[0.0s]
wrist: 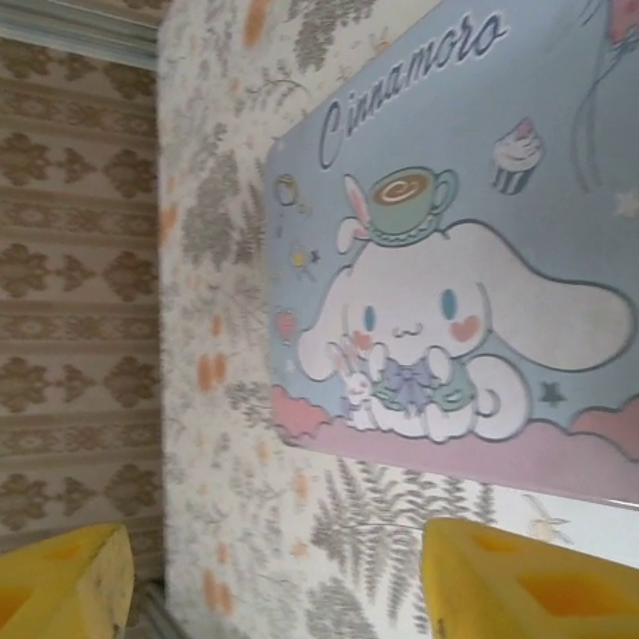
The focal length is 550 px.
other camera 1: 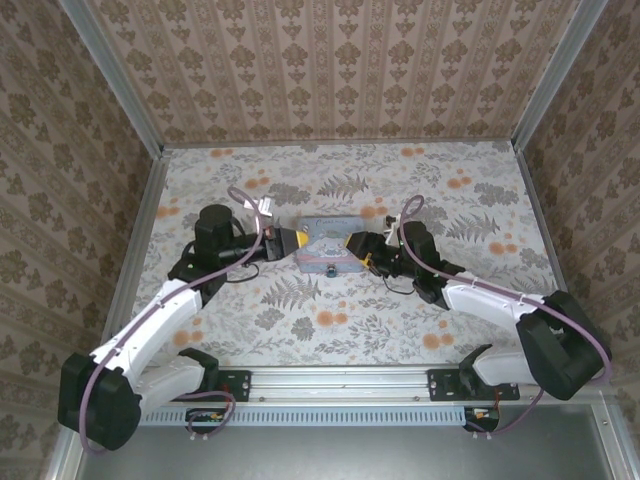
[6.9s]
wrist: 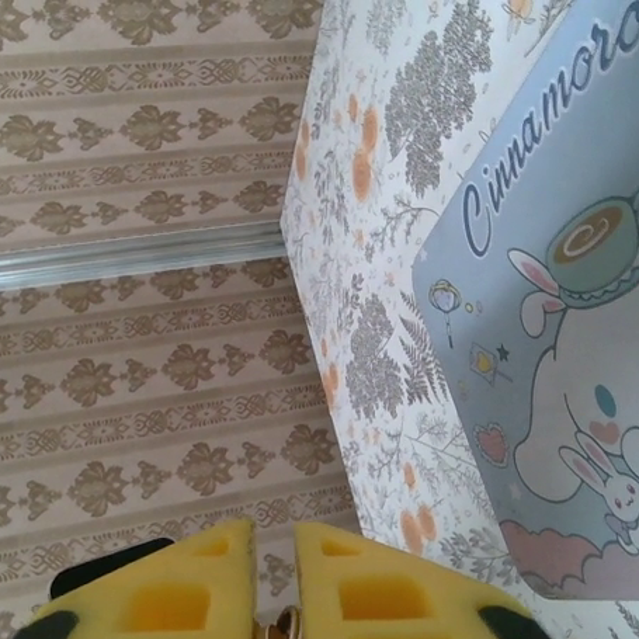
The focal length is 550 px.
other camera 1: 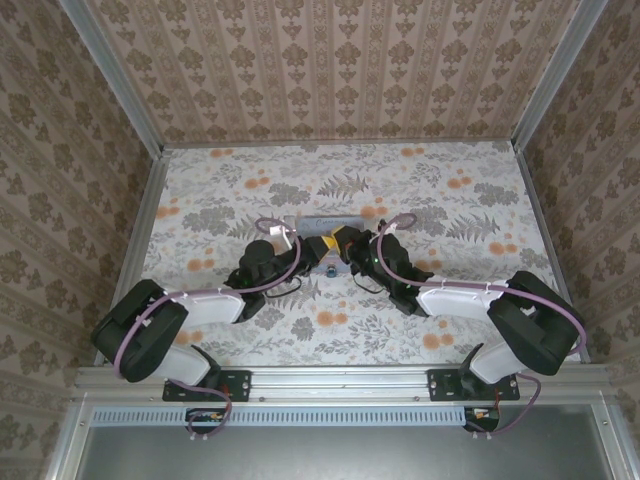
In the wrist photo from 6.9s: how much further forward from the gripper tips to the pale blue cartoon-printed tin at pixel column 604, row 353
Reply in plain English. Close to 4.8 centimetres.
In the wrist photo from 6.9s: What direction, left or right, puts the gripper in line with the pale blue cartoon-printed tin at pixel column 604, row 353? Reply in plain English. Right.
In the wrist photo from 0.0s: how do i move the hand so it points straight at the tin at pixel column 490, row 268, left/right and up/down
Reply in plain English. 5.3 centimetres right and 3.0 centimetres up in the end effector's frame.
